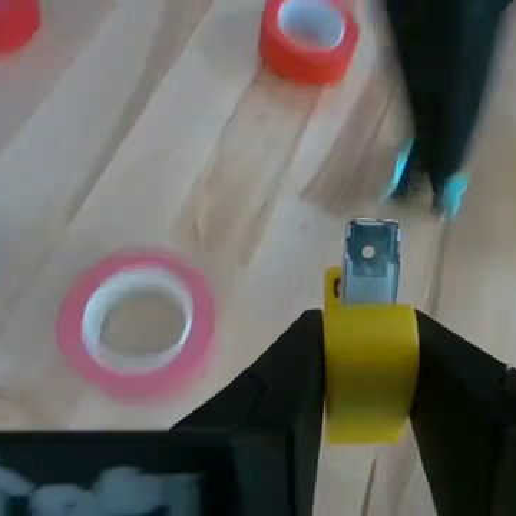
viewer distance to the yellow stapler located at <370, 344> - 8.9 centimetres
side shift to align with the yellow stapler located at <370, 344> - left: 0.2 centimetres
